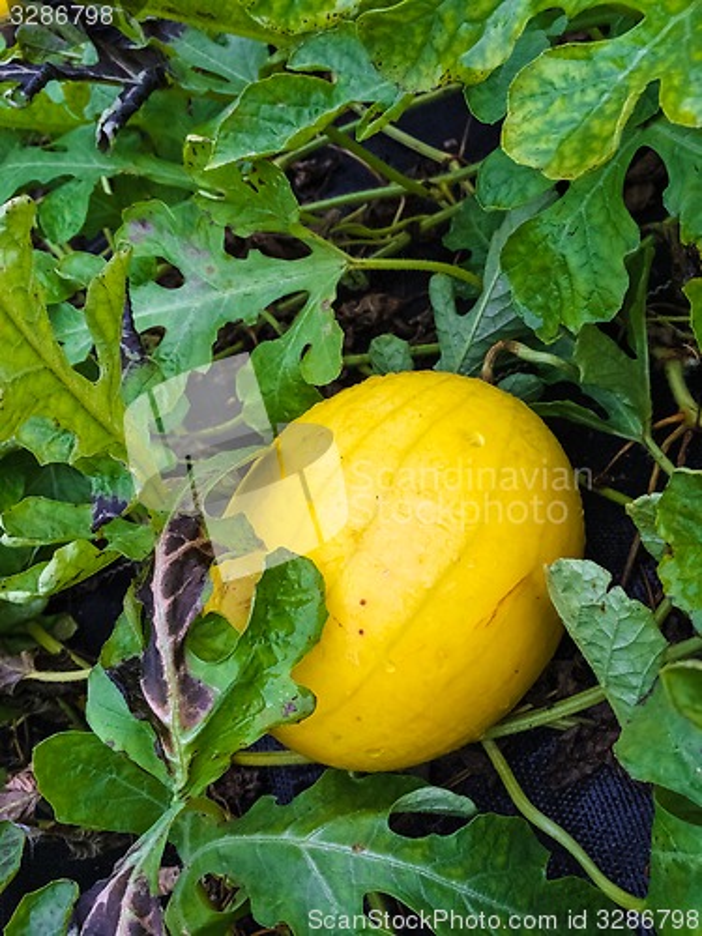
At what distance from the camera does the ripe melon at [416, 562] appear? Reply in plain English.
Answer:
From the lens, the ripe melon at [416, 562] is about 91.6 centimetres away.
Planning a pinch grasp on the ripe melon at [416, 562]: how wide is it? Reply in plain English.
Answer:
The real-world width of the ripe melon at [416, 562] is close to 19.8 centimetres.
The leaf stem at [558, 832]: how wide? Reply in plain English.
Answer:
The breadth of the leaf stem at [558, 832] is about 0.8 centimetres.
